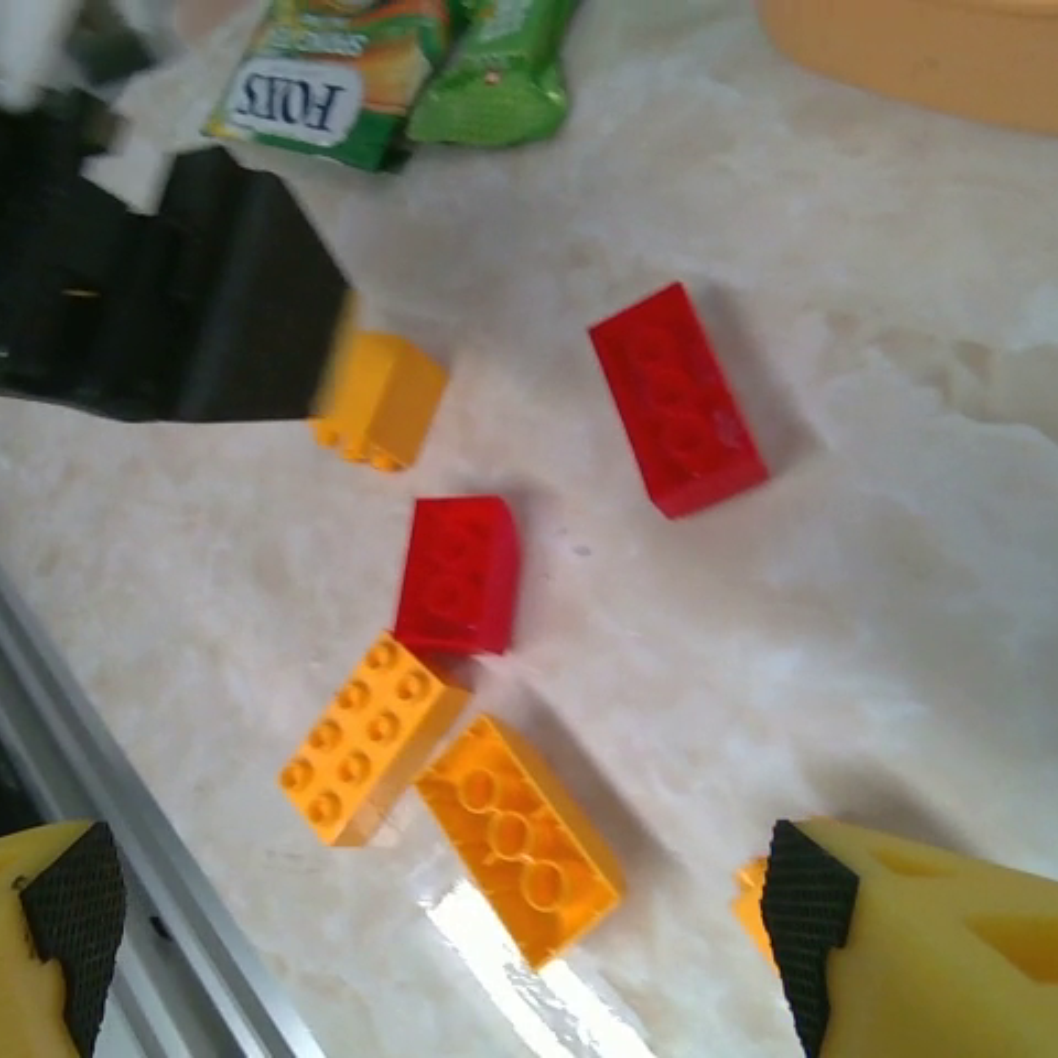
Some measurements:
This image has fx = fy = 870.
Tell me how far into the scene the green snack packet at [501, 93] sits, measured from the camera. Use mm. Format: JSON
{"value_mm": 339}
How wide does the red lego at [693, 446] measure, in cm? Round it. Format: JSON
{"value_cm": 3}
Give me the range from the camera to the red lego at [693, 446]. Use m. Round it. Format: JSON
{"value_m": 0.24}
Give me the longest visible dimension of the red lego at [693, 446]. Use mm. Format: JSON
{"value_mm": 65}
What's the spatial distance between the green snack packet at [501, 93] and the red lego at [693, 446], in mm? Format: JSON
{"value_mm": 183}
